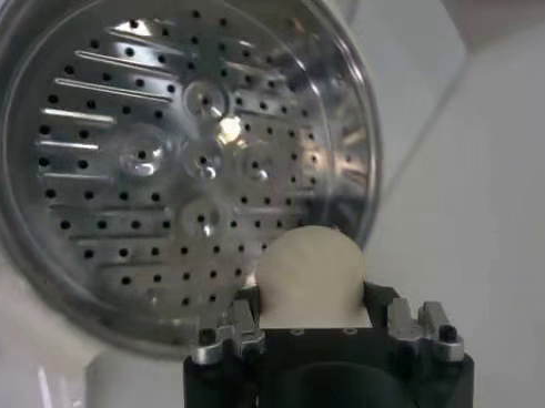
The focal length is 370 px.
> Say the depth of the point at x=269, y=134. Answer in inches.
approximately 14 in
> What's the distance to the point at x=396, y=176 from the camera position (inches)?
approximately 25 in
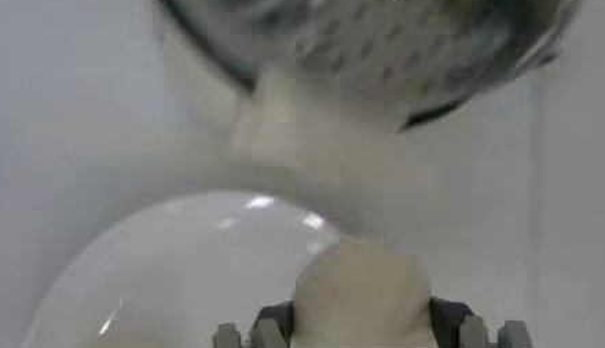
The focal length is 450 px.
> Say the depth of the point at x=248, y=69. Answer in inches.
approximately 11 in
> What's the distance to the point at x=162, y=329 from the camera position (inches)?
approximately 15 in
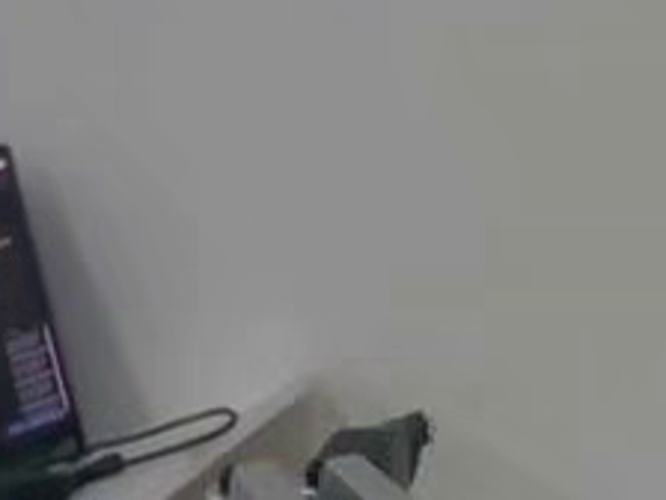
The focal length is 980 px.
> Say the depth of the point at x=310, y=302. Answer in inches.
approximately 33 in
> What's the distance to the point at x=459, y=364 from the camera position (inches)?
approximately 31 in
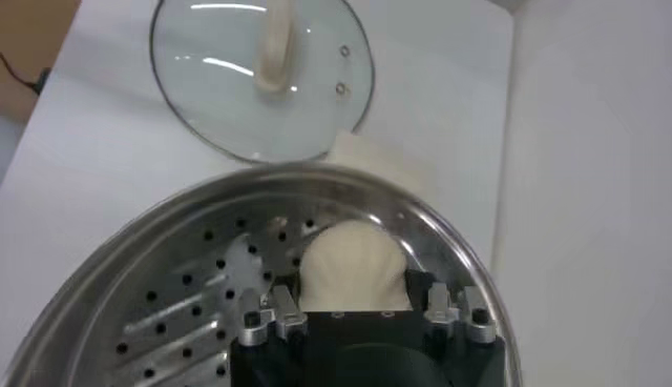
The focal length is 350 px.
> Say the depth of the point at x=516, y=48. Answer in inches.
approximately 23 in
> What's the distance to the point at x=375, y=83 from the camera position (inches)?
approximately 19 in
